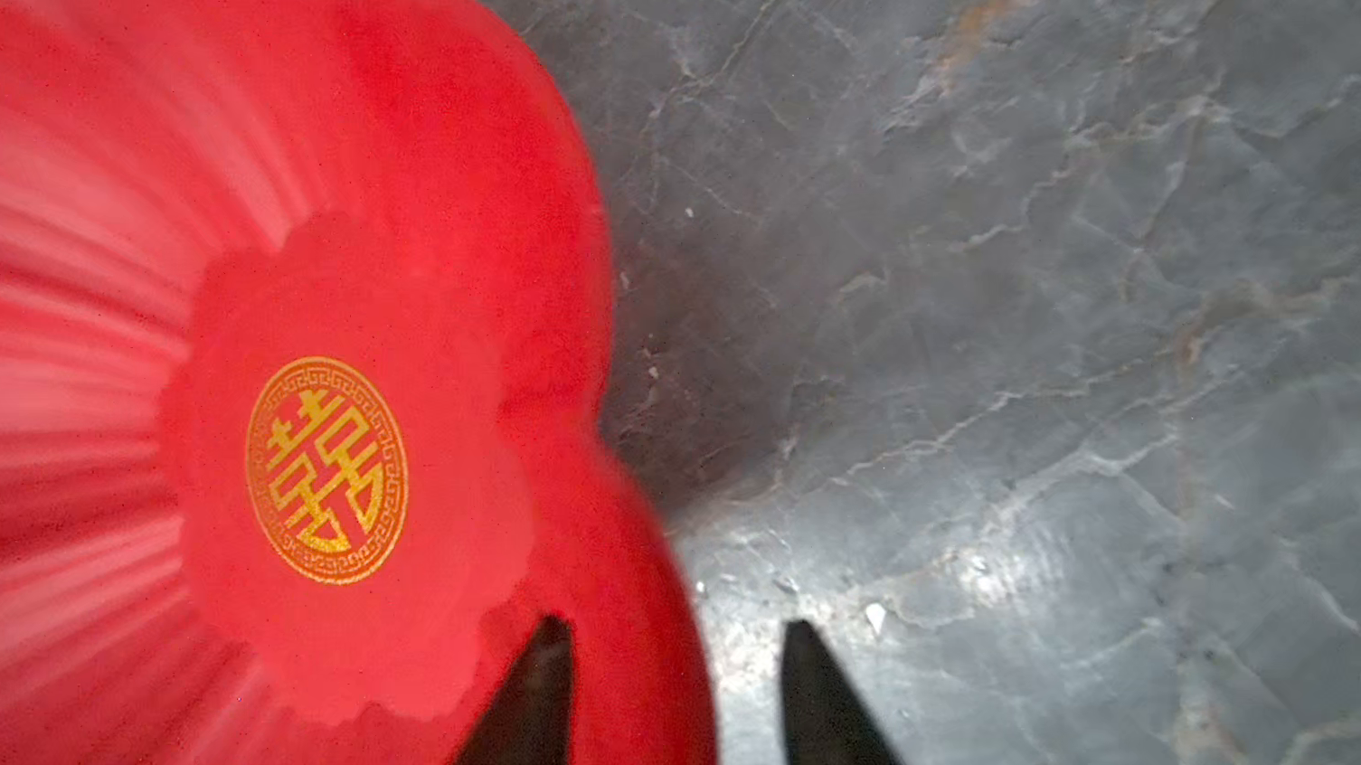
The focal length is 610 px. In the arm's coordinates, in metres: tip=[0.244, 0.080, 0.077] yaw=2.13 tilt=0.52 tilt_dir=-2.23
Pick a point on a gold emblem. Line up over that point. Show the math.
Gold emblem: at (326, 469)
Going straight down, the gripper lands at: (722, 501)
Offset right in the picture ≈ -0.116 m
Offset up in the picture ≈ 0.005 m
Picture right, in the arm's axes = (cos(yaw), sin(yaw)) = (cos(2.13), sin(2.13)) = (-0.531, 0.848)
Picture up, in the arm's axes = (-sin(yaw), cos(yaw)) = (-0.848, -0.531)
Move = offset right × picture right + offset up × picture up = -0.116 × (-0.531, 0.848) + 0.005 × (-0.848, -0.531) = (0.057, -0.101) m
New position = tip + move = (0.244, 0.080) + (0.057, -0.101) = (0.301, -0.021) m
Distance to move = √(0.057² + (-0.101)²) = 0.116 m
Lined up before moving (within 0.02 m)? 0.116 ≥ 0.02, so no
